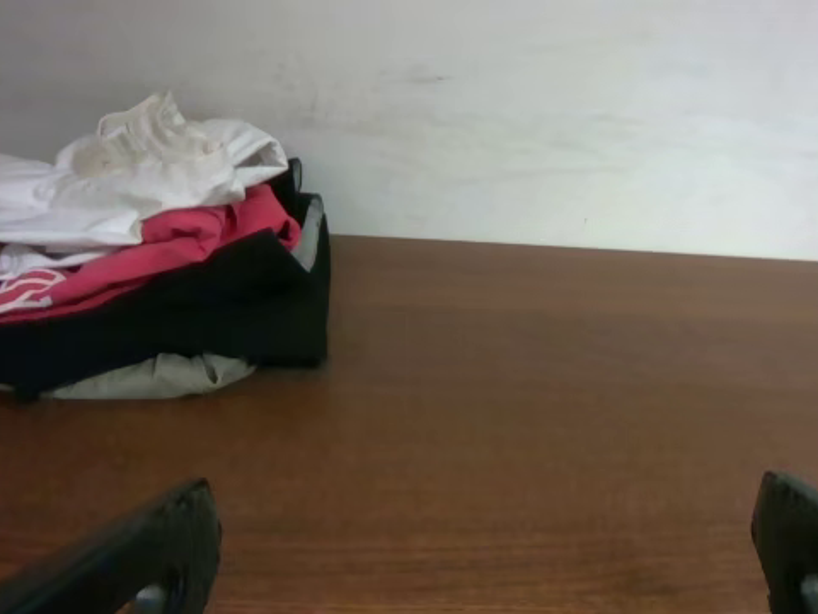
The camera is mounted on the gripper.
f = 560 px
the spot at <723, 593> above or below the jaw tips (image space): Below
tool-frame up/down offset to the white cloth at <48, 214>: Down: 3.9 cm
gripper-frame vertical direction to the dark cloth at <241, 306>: Down
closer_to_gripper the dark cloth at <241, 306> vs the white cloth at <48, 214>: The dark cloth
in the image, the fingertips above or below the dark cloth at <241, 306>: Below
